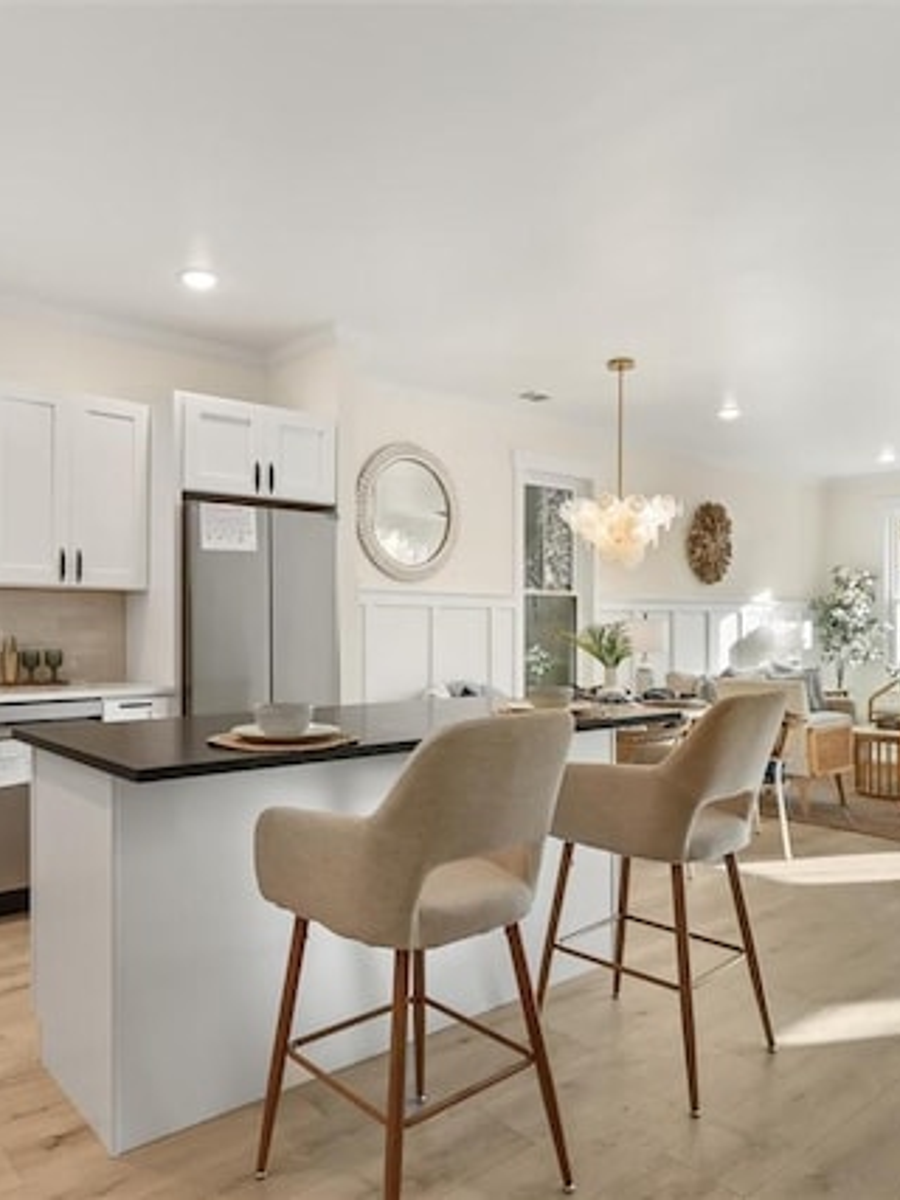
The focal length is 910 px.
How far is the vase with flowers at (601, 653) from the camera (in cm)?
402.1
